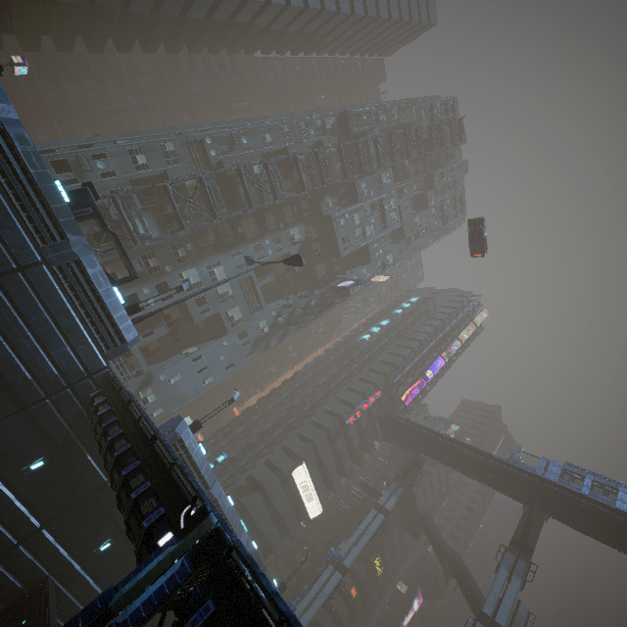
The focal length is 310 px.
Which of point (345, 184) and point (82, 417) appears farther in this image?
point (345, 184)

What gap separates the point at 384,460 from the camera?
6569cm

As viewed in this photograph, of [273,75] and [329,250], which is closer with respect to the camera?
[329,250]

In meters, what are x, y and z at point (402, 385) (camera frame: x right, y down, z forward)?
(15.72, 12.77, 55.59)

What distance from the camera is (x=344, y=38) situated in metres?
51.1

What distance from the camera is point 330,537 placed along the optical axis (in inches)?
2148

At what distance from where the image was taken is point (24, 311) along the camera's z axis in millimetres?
14547

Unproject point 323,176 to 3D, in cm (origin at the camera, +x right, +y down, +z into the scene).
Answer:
(132, -1759, 4034)

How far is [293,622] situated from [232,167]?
34.6 m

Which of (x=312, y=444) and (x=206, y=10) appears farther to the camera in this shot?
(x=312, y=444)

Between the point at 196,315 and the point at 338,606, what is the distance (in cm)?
5249

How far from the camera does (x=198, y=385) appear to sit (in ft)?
116

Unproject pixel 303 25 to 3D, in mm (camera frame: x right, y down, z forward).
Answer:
(-1442, -40299, 43938)

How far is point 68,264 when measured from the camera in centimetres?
1583

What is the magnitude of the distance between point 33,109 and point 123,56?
17704 millimetres

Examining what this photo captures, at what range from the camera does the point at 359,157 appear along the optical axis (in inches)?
1748

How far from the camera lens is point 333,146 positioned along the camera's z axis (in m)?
40.8

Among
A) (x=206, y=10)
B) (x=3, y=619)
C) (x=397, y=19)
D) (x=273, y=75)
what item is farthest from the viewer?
(x=273, y=75)

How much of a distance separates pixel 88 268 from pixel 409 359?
53.5m

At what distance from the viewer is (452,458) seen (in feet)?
147

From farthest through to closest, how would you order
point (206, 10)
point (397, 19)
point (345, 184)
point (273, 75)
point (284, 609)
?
1. point (273, 75)
2. point (397, 19)
3. point (345, 184)
4. point (206, 10)
5. point (284, 609)

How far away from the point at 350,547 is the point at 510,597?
1783 cm

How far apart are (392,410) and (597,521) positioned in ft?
101
